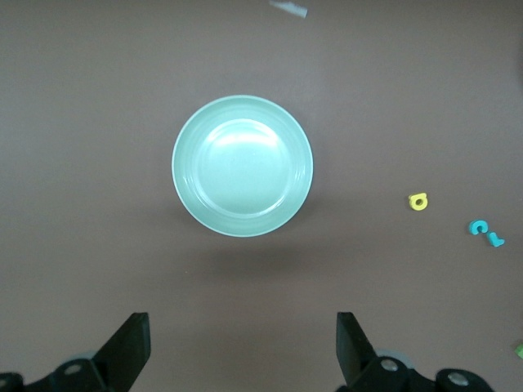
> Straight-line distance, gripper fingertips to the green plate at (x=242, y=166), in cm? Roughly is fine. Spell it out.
thirty-two centimetres
